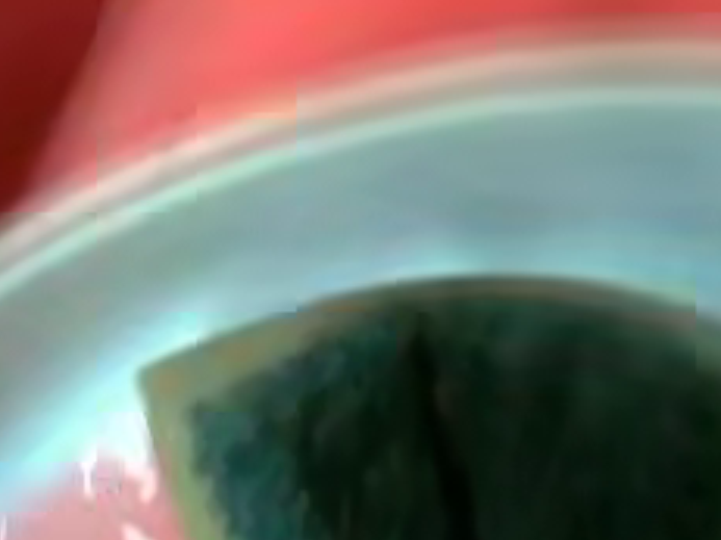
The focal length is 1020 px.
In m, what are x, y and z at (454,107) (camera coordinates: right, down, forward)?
(0.008, -0.014, 0.088)

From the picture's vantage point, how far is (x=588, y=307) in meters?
0.084

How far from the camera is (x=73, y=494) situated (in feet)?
0.313

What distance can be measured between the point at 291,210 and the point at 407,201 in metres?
0.010

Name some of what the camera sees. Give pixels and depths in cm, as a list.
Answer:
- folded sponge (497, 516): 7.6 cm

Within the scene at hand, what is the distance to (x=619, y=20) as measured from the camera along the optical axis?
0.088m

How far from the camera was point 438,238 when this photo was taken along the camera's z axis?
0.089 metres

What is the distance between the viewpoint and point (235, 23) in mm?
90

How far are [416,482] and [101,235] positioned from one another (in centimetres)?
3.6

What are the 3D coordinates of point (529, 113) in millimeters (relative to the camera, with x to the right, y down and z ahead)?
(14, -13, 87)

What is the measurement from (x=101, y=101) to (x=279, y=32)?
16 millimetres

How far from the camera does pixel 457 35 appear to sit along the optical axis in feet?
0.291

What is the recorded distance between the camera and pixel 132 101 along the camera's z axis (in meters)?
0.091

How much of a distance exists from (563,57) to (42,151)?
4.5 cm

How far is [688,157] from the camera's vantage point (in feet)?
0.279
